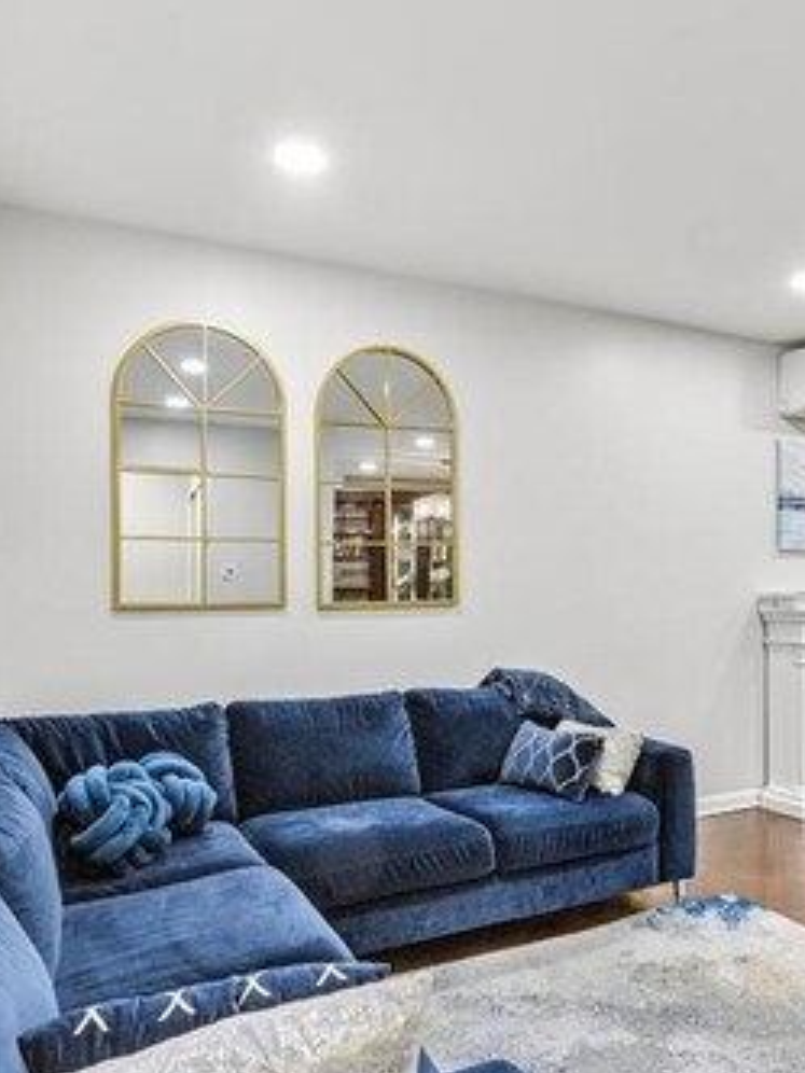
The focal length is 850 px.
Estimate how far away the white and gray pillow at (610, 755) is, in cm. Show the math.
Edge pixels: (556, 731), (639, 732)
Real size ≈ 31.0 cm
Size in pixels = √((639 − 556)² + (732 − 731)²) = 83 px
Distance = focal length × real size ÷ size in pixels = 850 × 31.0 ÷ 83 = 317.5 cm
